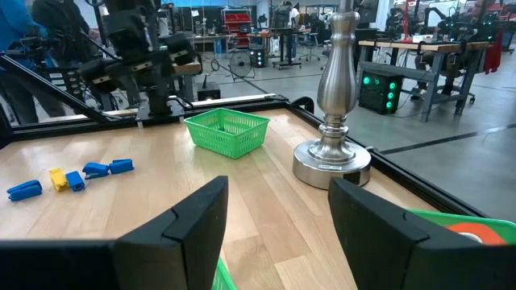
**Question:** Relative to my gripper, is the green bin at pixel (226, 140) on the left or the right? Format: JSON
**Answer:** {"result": "left"}

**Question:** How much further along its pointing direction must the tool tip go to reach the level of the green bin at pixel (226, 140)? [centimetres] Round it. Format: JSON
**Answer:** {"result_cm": 36}

